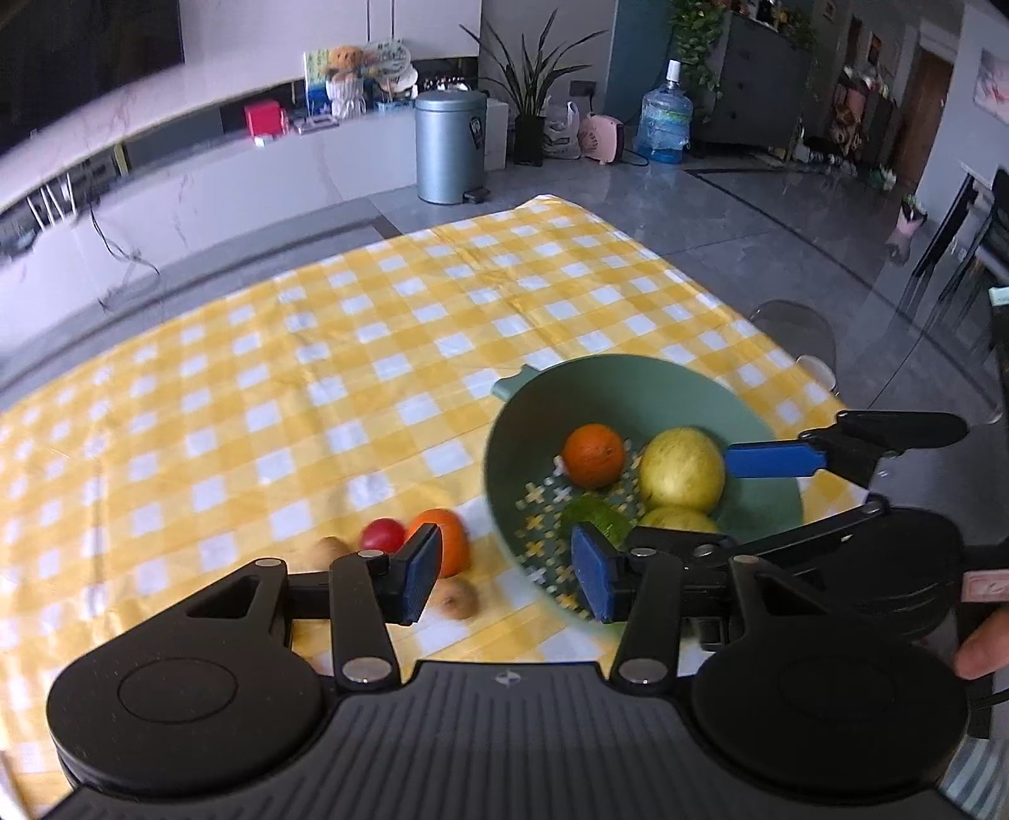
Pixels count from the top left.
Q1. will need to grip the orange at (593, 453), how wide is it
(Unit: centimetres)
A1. 4.3

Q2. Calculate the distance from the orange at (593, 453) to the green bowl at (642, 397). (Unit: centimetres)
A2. 5.9

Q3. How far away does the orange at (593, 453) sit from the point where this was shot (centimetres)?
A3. 31.2

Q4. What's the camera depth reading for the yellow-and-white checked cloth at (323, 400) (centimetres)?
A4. 37.9

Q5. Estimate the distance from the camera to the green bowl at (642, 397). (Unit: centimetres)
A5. 33.0

